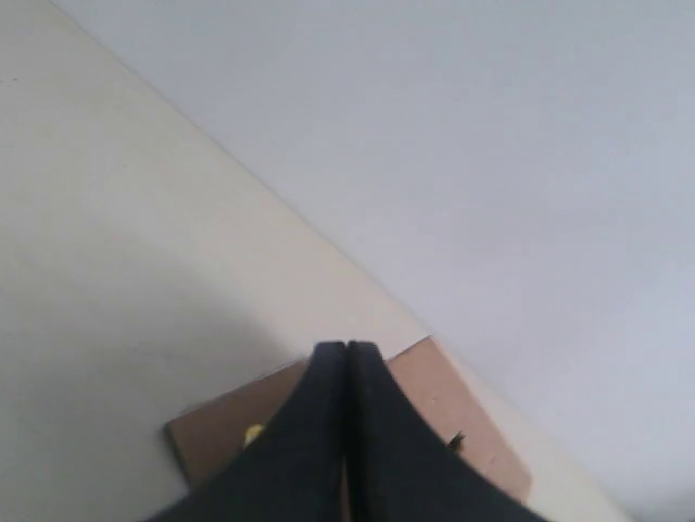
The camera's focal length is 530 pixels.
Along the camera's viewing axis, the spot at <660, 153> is 60.5 cm out.
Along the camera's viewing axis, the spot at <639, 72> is 56.7 cm out.
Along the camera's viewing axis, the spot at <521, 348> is 76.3 cm out.
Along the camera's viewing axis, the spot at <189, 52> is 62.3 cm out.
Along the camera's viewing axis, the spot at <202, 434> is 35.1 cm out.
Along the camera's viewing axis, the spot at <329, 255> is 68.7 cm out.
